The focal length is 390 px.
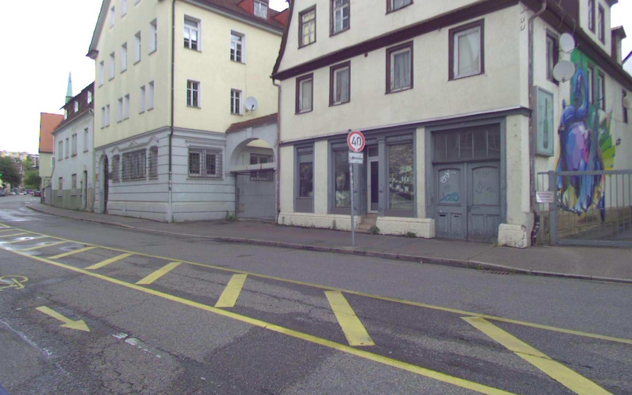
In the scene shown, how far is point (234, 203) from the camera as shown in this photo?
2097 centimetres

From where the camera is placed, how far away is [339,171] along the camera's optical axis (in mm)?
15696

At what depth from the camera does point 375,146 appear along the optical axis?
48.5 feet

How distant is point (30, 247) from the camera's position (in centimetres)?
1069

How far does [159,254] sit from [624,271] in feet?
32.7

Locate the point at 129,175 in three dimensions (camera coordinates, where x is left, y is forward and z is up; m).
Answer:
(10.74, 22.22, 1.25)

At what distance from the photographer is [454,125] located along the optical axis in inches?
470

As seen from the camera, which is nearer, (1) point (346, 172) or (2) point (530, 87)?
(2) point (530, 87)

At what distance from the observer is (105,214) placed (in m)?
26.0

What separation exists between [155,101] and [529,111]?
649 inches

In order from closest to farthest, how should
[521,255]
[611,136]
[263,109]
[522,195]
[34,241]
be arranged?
1. [521,255]
2. [522,195]
3. [34,241]
4. [611,136]
5. [263,109]

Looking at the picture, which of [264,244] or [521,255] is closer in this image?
[521,255]

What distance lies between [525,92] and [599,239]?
4981 mm

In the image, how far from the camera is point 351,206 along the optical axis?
593 inches

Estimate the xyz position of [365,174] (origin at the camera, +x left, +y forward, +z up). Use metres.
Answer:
(-1.85, 14.85, 0.84)

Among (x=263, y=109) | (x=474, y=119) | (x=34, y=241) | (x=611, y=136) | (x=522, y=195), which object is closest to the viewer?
(x=522, y=195)

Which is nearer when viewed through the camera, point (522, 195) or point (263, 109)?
point (522, 195)

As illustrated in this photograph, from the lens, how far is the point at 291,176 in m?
17.1

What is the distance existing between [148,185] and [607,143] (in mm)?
21155

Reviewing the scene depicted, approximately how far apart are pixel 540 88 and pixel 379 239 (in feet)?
20.3

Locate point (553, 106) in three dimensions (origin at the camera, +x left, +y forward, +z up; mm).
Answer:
(-7003, 11883, 2631)

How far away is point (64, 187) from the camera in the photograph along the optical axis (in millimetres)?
33906

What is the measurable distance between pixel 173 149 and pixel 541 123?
15310 mm
